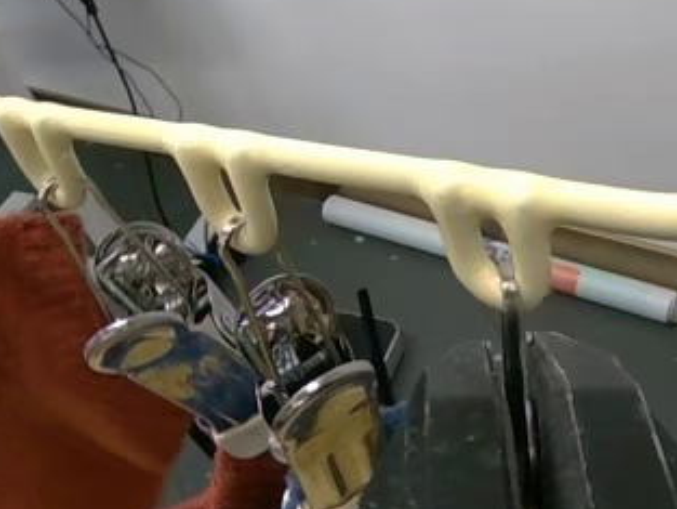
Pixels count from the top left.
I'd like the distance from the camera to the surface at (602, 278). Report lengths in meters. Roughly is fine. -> approx. 1.09 meters
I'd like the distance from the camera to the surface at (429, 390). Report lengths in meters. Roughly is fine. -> approx. 0.09 meters
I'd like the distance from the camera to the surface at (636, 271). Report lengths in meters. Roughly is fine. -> approx. 1.10 meters
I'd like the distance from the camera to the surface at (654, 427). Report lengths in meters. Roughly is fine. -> approx. 0.07 meters
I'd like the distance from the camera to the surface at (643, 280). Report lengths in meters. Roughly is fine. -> approx. 1.09 meters
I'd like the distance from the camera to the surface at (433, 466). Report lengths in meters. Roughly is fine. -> approx. 0.07 meters
